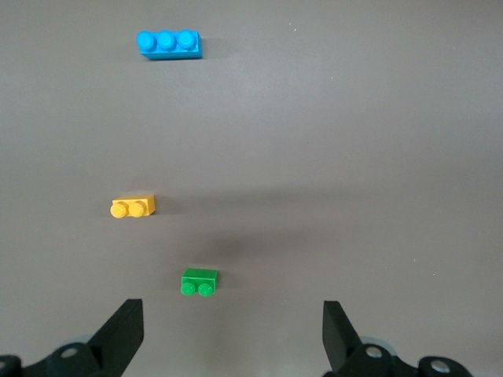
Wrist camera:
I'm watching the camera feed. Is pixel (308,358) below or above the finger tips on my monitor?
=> below
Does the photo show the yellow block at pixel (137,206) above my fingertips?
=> yes
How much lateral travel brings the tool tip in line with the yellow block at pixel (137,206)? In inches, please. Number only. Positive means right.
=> -7.6
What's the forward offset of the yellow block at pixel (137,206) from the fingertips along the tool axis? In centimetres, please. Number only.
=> 36.2
